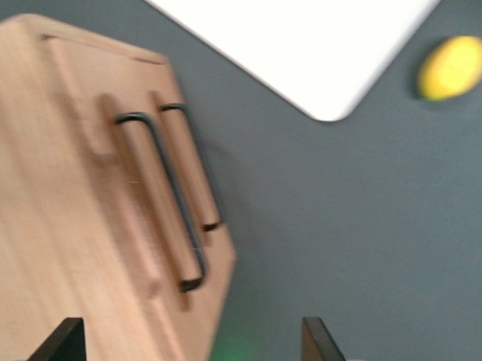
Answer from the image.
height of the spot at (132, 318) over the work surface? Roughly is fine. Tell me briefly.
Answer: Relative to the work surface, the height of the spot at (132, 318) is 13 in.
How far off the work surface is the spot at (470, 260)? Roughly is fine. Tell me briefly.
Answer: Measured up from the work surface, the spot at (470, 260) is at 0 in.
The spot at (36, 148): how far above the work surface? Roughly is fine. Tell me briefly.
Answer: Measured up from the work surface, the spot at (36, 148) is at 13 in.
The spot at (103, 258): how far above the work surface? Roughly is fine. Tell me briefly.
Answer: Measured up from the work surface, the spot at (103, 258) is at 13 in.
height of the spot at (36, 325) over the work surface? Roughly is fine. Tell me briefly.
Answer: The spot at (36, 325) is 13 in above the work surface.
